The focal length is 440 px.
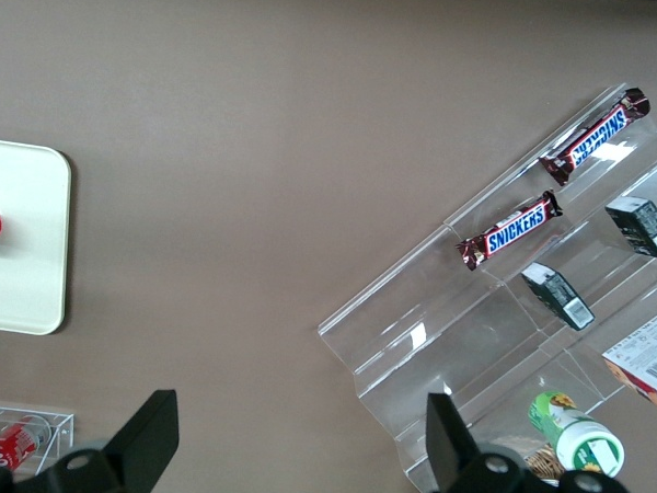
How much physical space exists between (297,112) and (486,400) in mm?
475

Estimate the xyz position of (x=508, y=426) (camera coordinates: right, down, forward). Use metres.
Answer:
(0.245, 0.246, 0.590)

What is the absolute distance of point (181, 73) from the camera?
57.8 centimetres

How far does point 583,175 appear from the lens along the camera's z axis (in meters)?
0.565

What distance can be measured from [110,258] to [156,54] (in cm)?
28.2

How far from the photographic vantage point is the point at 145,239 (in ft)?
2.009

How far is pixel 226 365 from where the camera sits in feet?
2.076

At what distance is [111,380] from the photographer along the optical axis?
2.102 feet

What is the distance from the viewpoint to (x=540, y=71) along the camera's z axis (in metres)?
0.568

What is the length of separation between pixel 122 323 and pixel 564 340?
2.018 ft

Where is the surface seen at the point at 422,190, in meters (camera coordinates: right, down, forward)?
(0.128, -0.077, 0.592)

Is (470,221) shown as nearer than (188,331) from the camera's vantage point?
Yes

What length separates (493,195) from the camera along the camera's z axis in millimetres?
585

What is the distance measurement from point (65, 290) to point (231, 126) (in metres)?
0.329

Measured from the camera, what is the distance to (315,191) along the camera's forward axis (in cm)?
59.6

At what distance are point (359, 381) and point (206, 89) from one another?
0.446m

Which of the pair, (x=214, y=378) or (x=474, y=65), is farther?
(x=214, y=378)

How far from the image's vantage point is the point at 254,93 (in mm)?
579

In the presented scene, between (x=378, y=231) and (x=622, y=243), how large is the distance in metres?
0.320

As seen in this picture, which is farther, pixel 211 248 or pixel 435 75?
pixel 211 248

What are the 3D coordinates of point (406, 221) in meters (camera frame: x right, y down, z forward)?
(0.108, -0.034, 0.598)
